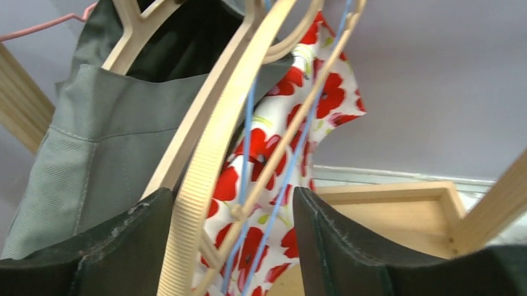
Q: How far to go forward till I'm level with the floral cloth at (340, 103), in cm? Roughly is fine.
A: 26 cm.
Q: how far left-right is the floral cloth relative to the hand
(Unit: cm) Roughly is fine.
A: Right by 14 cm.
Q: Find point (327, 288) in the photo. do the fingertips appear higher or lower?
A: Higher.
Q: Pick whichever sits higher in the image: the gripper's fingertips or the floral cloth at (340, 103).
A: The floral cloth at (340, 103).
